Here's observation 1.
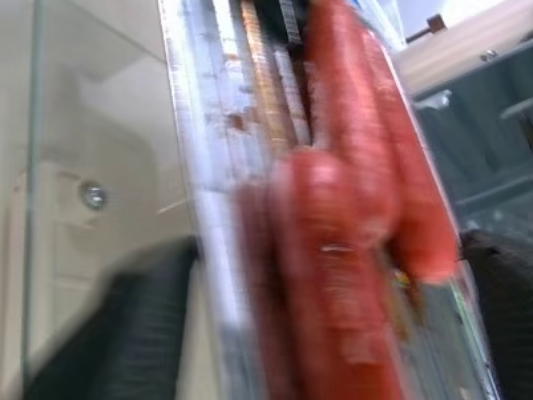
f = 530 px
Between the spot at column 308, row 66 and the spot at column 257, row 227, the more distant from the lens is the spot at column 308, row 66.
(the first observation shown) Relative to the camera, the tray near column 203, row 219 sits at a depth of 3.8 inches.
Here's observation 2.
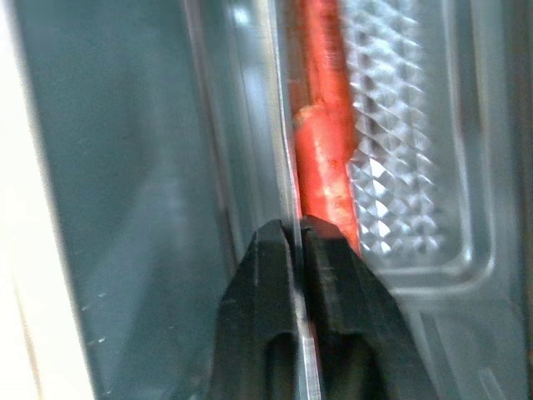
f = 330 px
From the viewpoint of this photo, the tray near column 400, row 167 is 9.9 inches away.
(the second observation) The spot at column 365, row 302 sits 2.5 inches from the camera.
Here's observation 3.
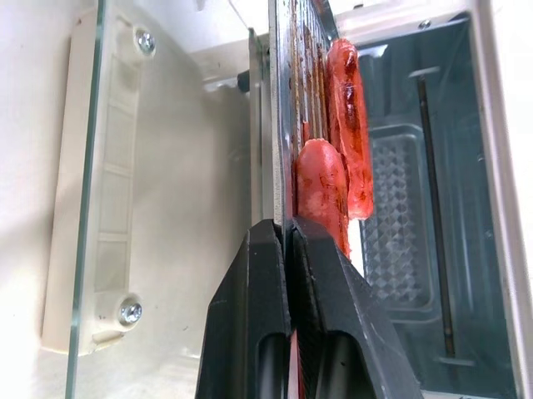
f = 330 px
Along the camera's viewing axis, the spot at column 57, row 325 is 4.7 inches out.
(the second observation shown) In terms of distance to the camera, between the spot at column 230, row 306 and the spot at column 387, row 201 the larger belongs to the spot at column 387, row 201.
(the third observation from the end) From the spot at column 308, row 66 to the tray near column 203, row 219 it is 3.2 inches.
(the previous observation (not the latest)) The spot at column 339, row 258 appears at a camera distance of 2.8 inches.
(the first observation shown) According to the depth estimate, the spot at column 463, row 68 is 10.3 inches from the camera.
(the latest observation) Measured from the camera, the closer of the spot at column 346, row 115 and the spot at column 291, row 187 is the spot at column 291, row 187.
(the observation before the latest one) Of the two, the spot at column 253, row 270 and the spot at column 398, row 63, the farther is the spot at column 398, row 63.
